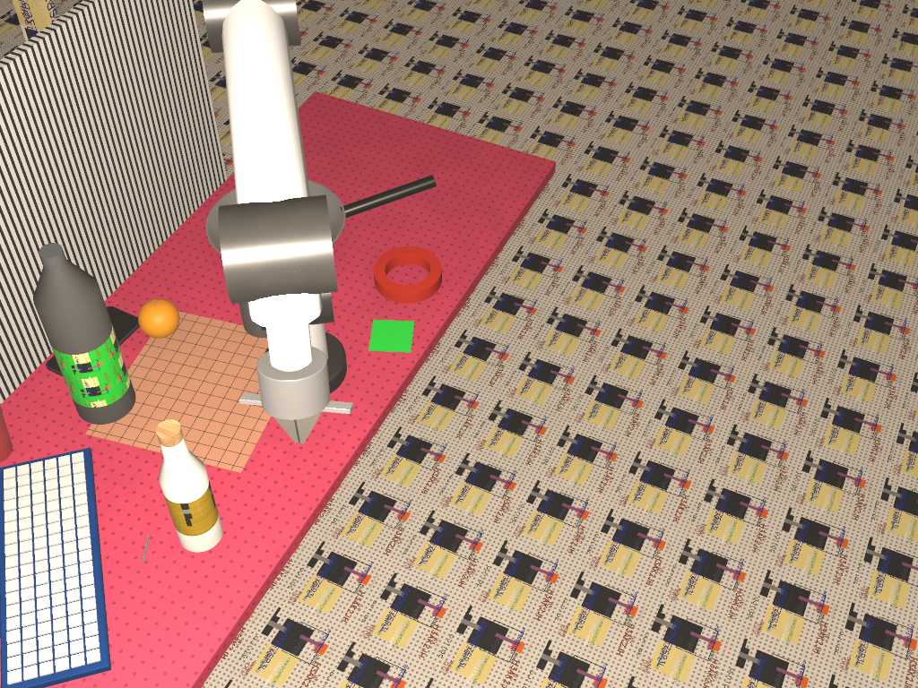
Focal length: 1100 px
How far from the camera would you say the keyboard seen at (51, 573) is? Measure in feet.
~5 ft
Does the camera see the bottle seen at (82, 339) from a shorter distance than the tile seen at (392, 336)?
Yes
Judge whether point (312, 662) lies more than 10 ft away from the camera.
No
Which is nearest the camera out of point (765, 22) and point (298, 160)?
Point (298, 160)
